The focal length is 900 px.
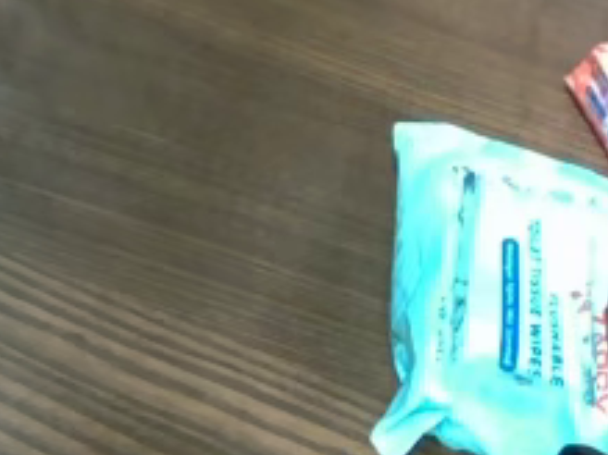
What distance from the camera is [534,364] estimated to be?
270mm

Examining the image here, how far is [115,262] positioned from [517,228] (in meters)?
0.12

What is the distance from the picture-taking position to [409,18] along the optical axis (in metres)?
0.39

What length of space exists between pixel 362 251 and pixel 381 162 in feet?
0.13

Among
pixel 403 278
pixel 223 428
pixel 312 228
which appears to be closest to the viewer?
pixel 223 428

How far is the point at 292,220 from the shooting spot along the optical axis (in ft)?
1.05

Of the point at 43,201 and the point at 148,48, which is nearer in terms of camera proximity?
the point at 43,201

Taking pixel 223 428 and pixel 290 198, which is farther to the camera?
pixel 290 198

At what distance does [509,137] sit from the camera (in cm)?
37.3

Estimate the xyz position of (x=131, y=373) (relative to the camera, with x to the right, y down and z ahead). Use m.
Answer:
(-0.052, 0.044, 0.272)

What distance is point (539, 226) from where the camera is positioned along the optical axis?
0.997ft

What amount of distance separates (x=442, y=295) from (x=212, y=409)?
0.249 feet

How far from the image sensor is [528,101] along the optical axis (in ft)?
1.27

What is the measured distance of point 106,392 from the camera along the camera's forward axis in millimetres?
266

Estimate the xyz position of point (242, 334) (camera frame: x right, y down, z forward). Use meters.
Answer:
(-0.020, 0.034, 0.292)

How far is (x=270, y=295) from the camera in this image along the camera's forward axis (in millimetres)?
302

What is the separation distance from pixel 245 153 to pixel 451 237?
0.08 m

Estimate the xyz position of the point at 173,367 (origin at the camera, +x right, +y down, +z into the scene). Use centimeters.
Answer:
(-4.0, 4.3, 27.8)

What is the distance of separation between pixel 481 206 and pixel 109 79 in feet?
0.44

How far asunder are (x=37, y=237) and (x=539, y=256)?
154 millimetres

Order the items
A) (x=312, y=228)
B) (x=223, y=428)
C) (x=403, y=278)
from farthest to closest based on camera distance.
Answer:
(x=312, y=228) > (x=403, y=278) > (x=223, y=428)

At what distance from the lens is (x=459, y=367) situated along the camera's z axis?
0.27 metres

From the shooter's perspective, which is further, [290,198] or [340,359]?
[290,198]
